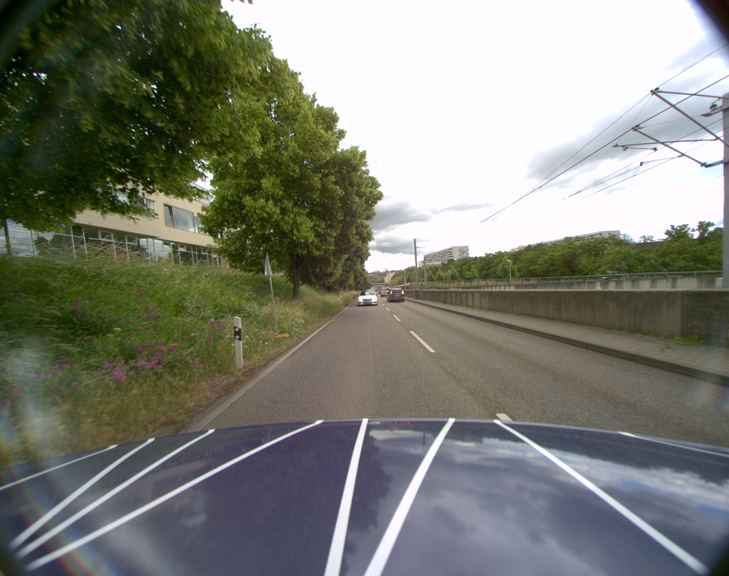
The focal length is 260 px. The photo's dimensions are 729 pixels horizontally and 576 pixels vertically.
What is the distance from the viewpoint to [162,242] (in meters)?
22.7

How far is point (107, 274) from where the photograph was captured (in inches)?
251

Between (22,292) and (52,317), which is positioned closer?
(52,317)

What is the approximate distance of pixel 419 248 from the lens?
30.6m

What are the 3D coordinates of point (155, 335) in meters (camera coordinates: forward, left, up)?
(5.83, 4.80, -1.03)

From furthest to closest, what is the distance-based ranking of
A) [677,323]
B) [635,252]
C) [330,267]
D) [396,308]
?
[635,252] → [396,308] → [330,267] → [677,323]

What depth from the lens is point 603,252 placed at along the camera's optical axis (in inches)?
2171

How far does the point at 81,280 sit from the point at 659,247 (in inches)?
2684

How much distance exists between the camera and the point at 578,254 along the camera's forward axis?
59693mm

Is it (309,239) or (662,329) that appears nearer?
(662,329)

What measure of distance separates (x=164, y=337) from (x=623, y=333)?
1110 cm

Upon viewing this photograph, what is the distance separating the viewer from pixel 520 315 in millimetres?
10724

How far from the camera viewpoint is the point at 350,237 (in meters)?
14.5

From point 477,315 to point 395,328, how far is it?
4915 millimetres

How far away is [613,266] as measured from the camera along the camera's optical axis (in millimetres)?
45503

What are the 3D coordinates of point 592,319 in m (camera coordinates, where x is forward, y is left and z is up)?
(7.36, -6.51, -0.84)

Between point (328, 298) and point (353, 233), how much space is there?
10.8 metres

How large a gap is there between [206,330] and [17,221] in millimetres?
3716

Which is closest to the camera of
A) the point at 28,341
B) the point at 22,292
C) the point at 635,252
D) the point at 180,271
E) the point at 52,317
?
the point at 28,341

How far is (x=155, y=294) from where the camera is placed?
788cm

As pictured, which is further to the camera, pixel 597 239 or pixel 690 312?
pixel 597 239

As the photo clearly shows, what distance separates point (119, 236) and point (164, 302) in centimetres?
1796

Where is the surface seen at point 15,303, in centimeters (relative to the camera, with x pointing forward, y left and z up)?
(468, 639, -23)
